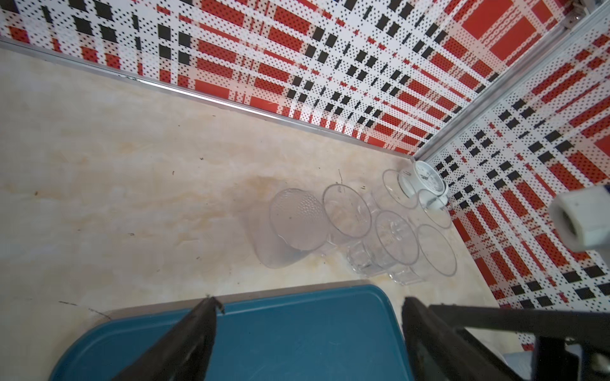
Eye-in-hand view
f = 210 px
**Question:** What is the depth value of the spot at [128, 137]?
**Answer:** 31.1 cm

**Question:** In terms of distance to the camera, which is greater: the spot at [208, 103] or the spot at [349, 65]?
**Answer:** the spot at [349, 65]

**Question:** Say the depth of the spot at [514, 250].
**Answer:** 53.8 cm

